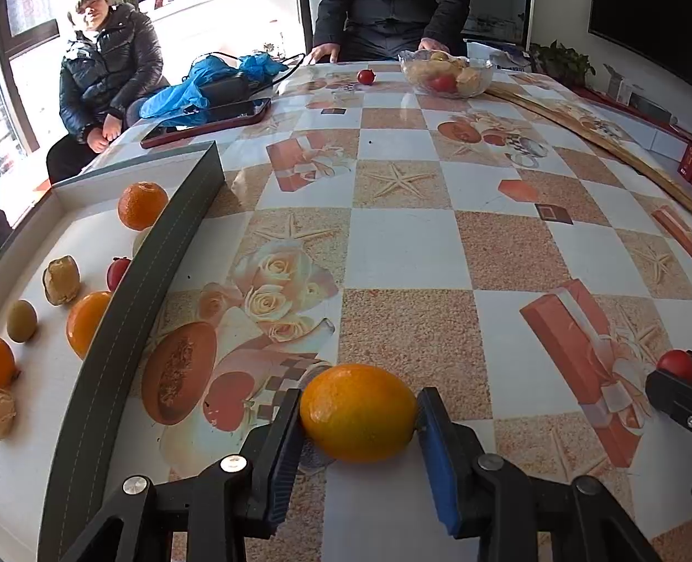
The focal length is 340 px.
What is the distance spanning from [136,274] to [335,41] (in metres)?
1.196

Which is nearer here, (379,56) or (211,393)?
(211,393)

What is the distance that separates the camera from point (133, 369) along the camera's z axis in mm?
137

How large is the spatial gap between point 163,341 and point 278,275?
0.069 meters

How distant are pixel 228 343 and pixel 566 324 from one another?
162 millimetres

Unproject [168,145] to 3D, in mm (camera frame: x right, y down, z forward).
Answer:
(-207, -162, 337)

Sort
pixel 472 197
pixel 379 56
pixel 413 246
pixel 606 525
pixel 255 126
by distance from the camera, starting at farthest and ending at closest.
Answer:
pixel 379 56
pixel 255 126
pixel 472 197
pixel 413 246
pixel 606 525

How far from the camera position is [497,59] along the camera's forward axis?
1.266m

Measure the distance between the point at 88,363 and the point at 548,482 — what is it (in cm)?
16.1

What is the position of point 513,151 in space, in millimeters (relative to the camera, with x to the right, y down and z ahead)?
(146, -118, 261)

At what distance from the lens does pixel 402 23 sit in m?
0.930

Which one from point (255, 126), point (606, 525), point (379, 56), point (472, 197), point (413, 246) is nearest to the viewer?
point (606, 525)

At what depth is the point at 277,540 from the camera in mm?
89

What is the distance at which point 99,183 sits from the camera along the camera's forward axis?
0.246 metres

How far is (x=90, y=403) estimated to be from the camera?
0.102m

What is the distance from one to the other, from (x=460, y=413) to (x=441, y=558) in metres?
0.056

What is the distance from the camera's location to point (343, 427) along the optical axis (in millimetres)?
91

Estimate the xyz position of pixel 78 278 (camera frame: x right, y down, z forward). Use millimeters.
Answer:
(-176, -7, 172)

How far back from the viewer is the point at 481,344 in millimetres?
137

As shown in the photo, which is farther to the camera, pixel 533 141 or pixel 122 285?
pixel 533 141

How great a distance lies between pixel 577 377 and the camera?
12.1 centimetres

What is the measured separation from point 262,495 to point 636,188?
370 mm

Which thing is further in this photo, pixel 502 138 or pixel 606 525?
pixel 502 138
